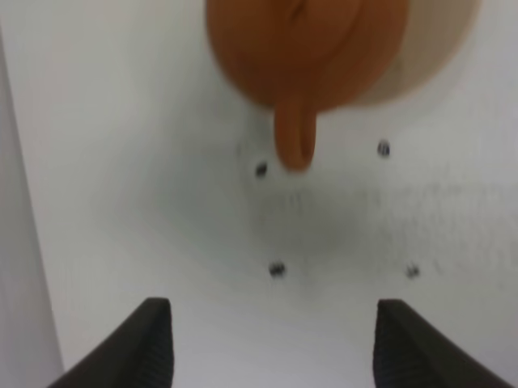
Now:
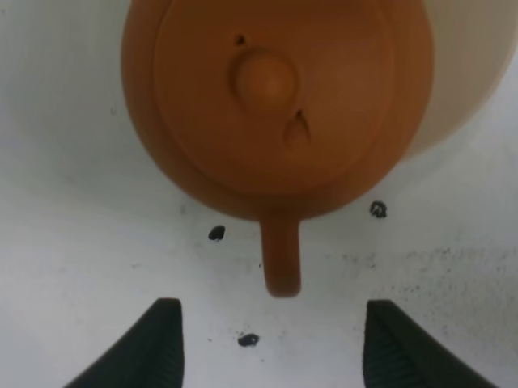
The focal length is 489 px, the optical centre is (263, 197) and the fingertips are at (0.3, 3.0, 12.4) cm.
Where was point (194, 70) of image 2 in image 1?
out of view
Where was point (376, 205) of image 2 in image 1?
[382, 144]
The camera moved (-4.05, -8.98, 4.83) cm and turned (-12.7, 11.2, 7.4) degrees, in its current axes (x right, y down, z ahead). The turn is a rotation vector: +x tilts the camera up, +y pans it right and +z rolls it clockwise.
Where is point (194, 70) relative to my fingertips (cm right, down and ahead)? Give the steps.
Match in image 1: out of view, so can't triangulate
Depth by eye ≈ 12.0 cm
Right of the camera = (x − centre x) × depth ÷ focal length = (194 − 263) × 12.0 ÷ 489 = -1.7 cm
Down from the camera = (y − centre y) × depth ÷ focal length = (70 − 197) × 12.0 ÷ 489 = -3.1 cm
From the fingertips = (right, down, depth) − fingertips = (-1.7, -3.1, 12.0) − (0.3, 3.0, 12.4) = (-2.0, -6.1, -0.4) cm
Between the fingers? no
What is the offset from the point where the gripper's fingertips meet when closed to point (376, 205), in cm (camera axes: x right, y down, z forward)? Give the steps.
Match in image 1: (382, 144)
Lens distortion: small
Without the rotation = (382, 144) rotated by (12.7, -11.2, -7.4) degrees = (273, 23)
Parallax in y = 23 − 205 = -182 px
Pixels from centre = 23 − 197 = -174 px
Depth = (focal length × move down − pixels from centre × move ahead) ÷ parallax = (489 × (-8.98) − (-174) × 4.83) ÷ (-182) = (-4391.22 − (-840.42)) ÷ (-182) = -3550.8 ÷ (-182) = 19.5 cm
Right of the camera = (x − centre x) × depth ÷ focal length = (376 − 263) × 19.5 ÷ 489 = 4.5 cm
Down from the camera = (y − centre y) × depth ÷ focal length = (205 − 197) × 19.5 ÷ 489 = 0.3 cm
From the fingertips = (right, down, depth) − fingertips = (4.5, 0.3, 19.5) − (0.3, 3.0, 12.4) = (4.2, -2.7, 7.1) cm
Between the fingers? no
